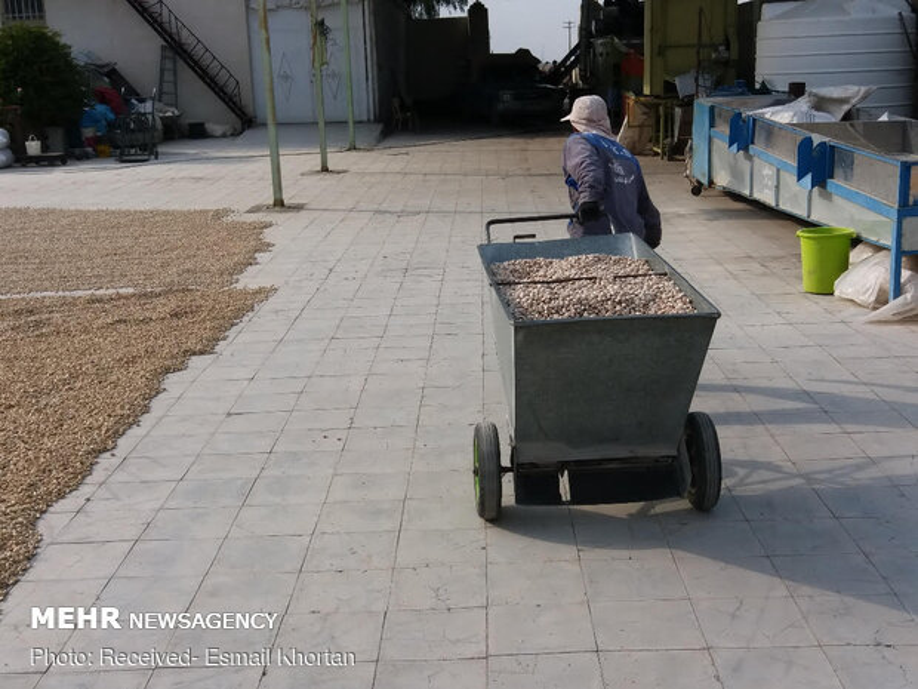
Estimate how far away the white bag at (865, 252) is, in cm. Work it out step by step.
Opposite edges: (848, 265), (881, 248)
Real span ~ 30.3 cm
Apparent span = sqrt((881 - 848)**2 + (265 - 248)**2) = 37 px
Focal length ~ 1120 px
Distance from the camera = focal length * real span / apparent span = 1120 * 30.3 / 37 = 917.2 cm
